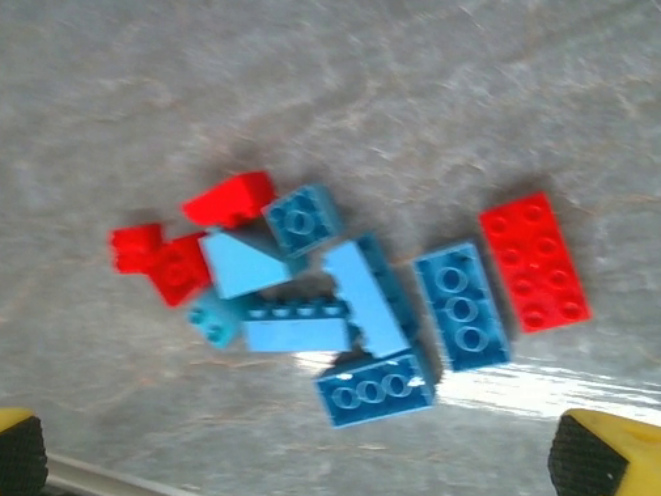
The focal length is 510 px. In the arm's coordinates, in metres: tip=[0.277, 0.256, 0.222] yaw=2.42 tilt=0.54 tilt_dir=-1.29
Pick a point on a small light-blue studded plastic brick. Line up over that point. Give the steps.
Small light-blue studded plastic brick: at (450, 272)
Going straight down, the gripper lands at: (463, 250)
Error right in the image ≈ -0.006 m
Error up in the image ≈ -0.012 m
Image right, in the arm's axes = (cos(yaw), sin(yaw)) = (cos(2.42), sin(2.42)) = (-0.751, 0.661)
Image up, in the arm's axes = (-sin(yaw), cos(yaw)) = (-0.661, -0.751)
Move = error right × image right + error up × image up = -0.006 × (-0.751, 0.661) + (-0.012) × (-0.661, -0.751) = (0.012, 0.005) m
Target = tip + move = (0.277, 0.256) + (0.012, 0.005) = (0.289, 0.261) m
Distance to move = √(0.012² + 0.005²) = 0.013 m
Lined up before the move (within 0.02 m)? 0.013 < 0.02, so yes
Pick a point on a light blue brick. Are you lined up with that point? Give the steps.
Light blue brick: at (369, 285)
Going straight down, the gripper lands at: (463, 250)
Error right in the image ≈ -0.044 m
Error up in the image ≈ -0.020 m
Image right, in the arm's axes = (cos(yaw), sin(yaw)) = (cos(2.42), sin(2.42)) = (-0.751, 0.661)
Image up, in the arm's axes = (-sin(yaw), cos(yaw)) = (-0.661, -0.751)
Move = error right × image right + error up × image up = -0.044 × (-0.751, 0.661) + (-0.020) × (-0.661, -0.751) = (0.046, -0.014) m
Target = tip + move = (0.277, 0.256) + (0.046, -0.014) = (0.323, 0.242) m
Distance to move = √(0.046² + (-0.014)²) = 0.048 m
Lined up (within 0.02 m)? 0.048 ≥ 0.02, so no
